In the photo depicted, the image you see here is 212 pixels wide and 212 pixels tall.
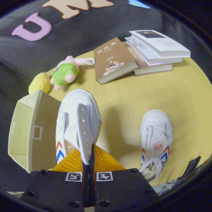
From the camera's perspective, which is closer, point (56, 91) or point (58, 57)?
point (56, 91)

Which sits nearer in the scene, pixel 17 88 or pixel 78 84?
pixel 78 84

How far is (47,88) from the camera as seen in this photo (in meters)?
0.47

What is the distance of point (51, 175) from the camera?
0.05 meters

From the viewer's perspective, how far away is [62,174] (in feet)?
0.18

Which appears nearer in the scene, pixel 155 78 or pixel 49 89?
pixel 155 78

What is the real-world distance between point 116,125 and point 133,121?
0.06 metres

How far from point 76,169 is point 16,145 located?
0.37 meters

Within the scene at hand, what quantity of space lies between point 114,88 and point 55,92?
1.049 ft

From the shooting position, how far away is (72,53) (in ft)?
1.98

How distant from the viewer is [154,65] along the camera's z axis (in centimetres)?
28.3

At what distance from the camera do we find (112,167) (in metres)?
0.08

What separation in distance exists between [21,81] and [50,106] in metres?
0.82

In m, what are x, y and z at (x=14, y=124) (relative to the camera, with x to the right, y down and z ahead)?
(-0.360, 0.085, 0.245)

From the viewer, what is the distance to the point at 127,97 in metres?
0.32

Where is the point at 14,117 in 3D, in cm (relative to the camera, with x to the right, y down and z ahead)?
(-36.4, 5.2, 25.4)

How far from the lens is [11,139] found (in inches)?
8.37
